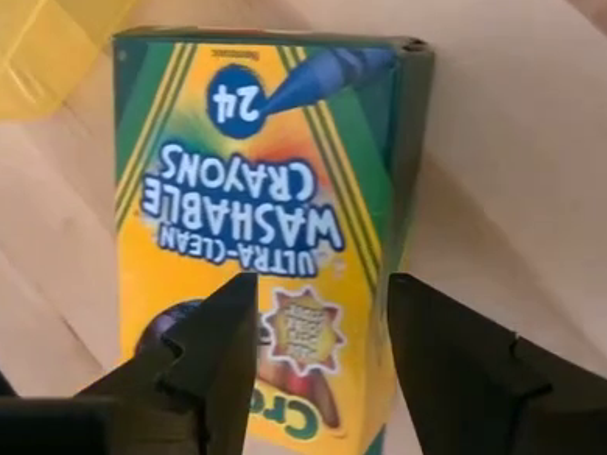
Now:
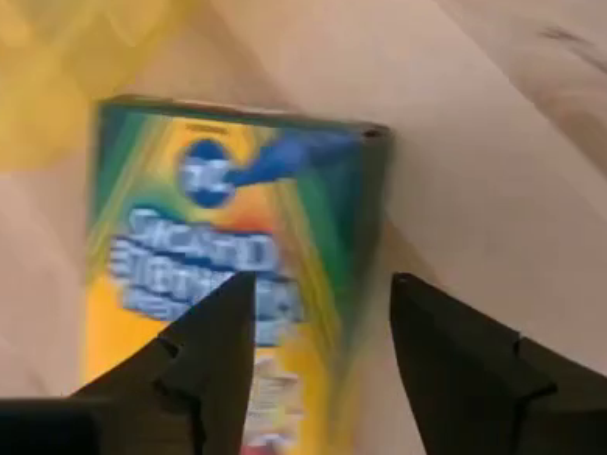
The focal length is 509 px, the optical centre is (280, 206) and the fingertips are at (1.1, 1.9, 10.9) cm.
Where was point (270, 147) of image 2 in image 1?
[301, 68]
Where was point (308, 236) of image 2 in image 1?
[345, 160]
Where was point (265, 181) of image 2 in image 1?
[297, 106]
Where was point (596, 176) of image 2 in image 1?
out of view
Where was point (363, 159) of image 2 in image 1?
[403, 76]
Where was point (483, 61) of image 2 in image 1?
out of view
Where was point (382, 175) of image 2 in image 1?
[426, 93]
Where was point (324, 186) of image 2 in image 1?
[361, 106]
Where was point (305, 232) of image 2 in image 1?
[341, 157]
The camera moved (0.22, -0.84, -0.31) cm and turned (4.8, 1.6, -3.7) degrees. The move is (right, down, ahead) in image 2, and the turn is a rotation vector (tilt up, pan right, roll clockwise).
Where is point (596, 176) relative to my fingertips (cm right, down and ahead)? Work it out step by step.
Match in image 1: out of view, so can't triangulate
Estimated depth ≈ 11.4 cm
Right of the camera = (x - centre x) · depth / focal length = (596 - 280) · 11.4 / 509 = 7.1 cm
Down from the camera = (y - centre y) · depth / focal length = (176 - 206) · 11.4 / 509 = -0.7 cm
From the fingertips = (right, down, depth) - fingertips = (7.1, -0.7, 11.4) - (1.1, 1.9, 10.9) = (6.0, -2.6, 0.5) cm
Between the fingers? no
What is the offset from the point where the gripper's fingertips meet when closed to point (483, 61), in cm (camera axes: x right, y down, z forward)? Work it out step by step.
Match in image 1: out of view, so can't triangulate
Estimated depth ≈ 12.0 cm
Right of the camera = (x - centre x) · depth / focal length = (483 - 280) · 12.0 / 509 = 4.8 cm
Down from the camera = (y - centre y) · depth / focal length = (61 - 206) · 12.0 / 509 = -3.4 cm
From the fingertips = (right, down, depth) - fingertips = (4.8, -3.4, 12.0) - (1.1, 1.9, 10.9) = (3.7, -5.3, 1.1) cm
Between the fingers? no
